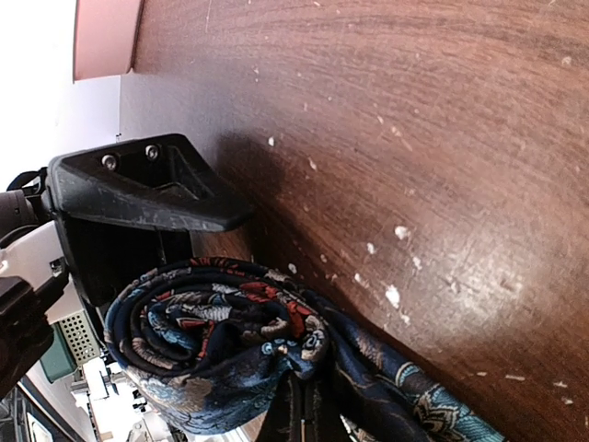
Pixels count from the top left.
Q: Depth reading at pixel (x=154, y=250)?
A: Pixel (x=154, y=250) lies at roughly 13.2 centimetres from the camera.
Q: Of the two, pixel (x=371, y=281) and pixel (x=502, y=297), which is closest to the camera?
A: Comparing pixel (x=371, y=281) and pixel (x=502, y=297), the smaller distance from the camera belongs to pixel (x=502, y=297).
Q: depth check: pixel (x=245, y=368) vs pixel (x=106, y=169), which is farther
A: Of pixel (x=245, y=368) and pixel (x=106, y=169), the camera is farther from pixel (x=106, y=169).
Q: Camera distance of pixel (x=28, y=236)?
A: The camera is separated from pixel (x=28, y=236) by 10.6 centimetres.
